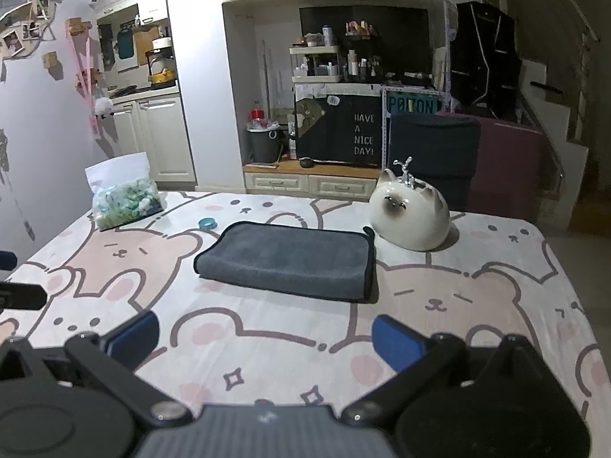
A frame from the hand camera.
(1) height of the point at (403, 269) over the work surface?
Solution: It's 0.0 inches up.
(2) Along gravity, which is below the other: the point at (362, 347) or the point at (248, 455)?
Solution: The point at (362, 347) is lower.
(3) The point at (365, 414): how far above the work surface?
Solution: Its height is 11.7 inches.
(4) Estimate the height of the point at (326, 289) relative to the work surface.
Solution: It's 0.6 inches up.
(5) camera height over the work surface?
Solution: The camera is at 14.0 inches.
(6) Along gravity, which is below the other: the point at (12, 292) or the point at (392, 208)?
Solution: It's the point at (392, 208).
